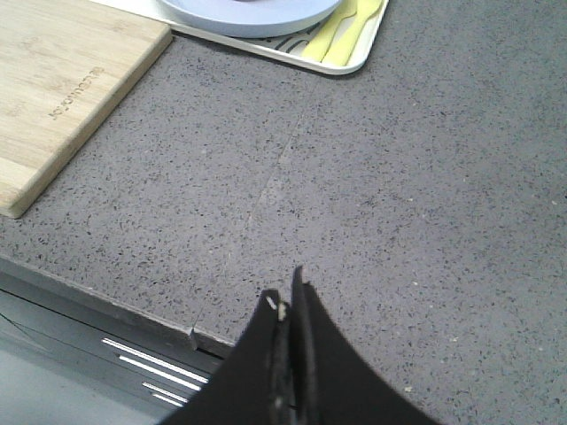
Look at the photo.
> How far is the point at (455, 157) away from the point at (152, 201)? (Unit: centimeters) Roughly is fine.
roughly 26 centimeters
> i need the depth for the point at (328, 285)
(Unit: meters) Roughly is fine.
roughly 0.31 meters
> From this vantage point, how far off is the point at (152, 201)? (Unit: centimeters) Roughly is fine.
roughly 34 centimeters
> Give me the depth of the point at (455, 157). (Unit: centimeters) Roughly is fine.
roughly 39 centimeters
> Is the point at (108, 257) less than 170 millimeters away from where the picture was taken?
no
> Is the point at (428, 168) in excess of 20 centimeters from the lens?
yes
